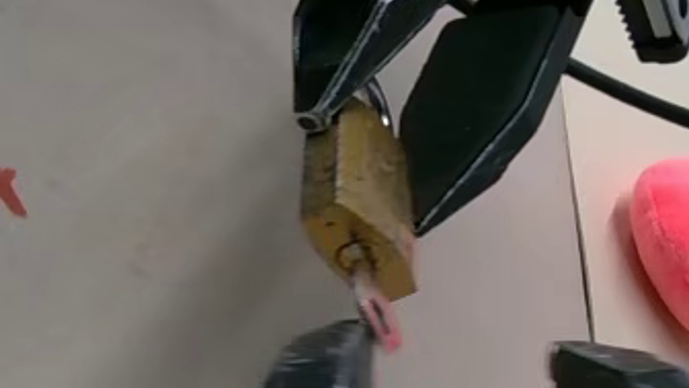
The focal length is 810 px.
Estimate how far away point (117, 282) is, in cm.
20.0
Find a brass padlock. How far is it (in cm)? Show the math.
Pixel: (355, 208)
Opposite edges: (353, 99), (359, 276)
Size in the image = √((359 − 353)² + (276 − 99)²) = 177 px
Physical size ≈ 2.6 cm
Depth = focal length × physical size / size in the image = 810 × 2.6 / 177 = 11.9 cm
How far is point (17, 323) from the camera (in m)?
0.181
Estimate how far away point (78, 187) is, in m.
0.203
